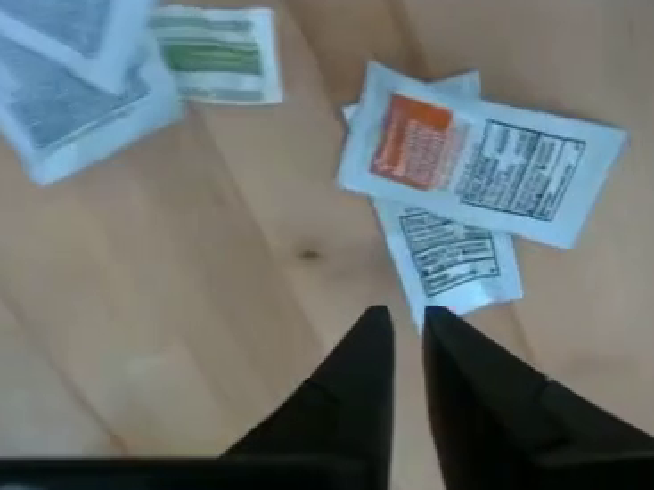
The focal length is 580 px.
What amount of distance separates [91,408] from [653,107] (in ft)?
0.66

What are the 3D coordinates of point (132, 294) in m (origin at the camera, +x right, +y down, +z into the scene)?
(-0.059, 0.015, 0.180)

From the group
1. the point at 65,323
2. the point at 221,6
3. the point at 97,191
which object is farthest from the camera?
the point at 65,323

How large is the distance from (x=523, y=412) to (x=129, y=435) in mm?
187

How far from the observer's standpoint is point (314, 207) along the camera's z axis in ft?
0.51

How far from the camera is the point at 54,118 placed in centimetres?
14.5

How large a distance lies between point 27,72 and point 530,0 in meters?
0.12

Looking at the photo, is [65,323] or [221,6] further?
[65,323]

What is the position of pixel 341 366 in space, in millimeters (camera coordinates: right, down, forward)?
(2, 17, 79)

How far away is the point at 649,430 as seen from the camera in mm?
176

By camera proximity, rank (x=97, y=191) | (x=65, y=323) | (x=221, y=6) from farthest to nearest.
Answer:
(x=65, y=323) > (x=97, y=191) > (x=221, y=6)

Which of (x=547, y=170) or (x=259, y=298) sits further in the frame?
(x=259, y=298)

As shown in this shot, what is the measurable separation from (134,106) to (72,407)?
0.415 feet

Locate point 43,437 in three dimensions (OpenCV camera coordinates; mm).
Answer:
(-108, 73, 226)

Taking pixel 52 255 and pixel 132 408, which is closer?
pixel 52 255

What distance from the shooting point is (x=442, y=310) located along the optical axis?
0.337 feet

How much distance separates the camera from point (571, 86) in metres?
0.13

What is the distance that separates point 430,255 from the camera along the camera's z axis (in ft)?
0.50

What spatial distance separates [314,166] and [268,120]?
16 mm

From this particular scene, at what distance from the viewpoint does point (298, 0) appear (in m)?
0.13

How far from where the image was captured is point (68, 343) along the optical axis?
0.20m

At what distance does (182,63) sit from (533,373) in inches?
4.08

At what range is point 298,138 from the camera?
14.6 centimetres
